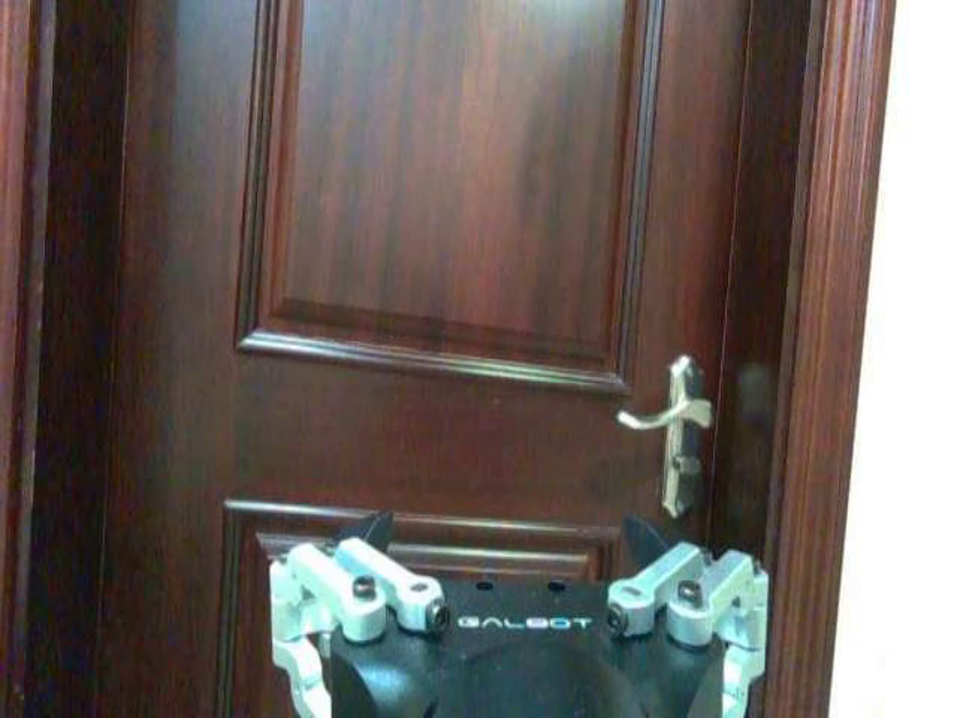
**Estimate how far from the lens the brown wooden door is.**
about 53.3 cm

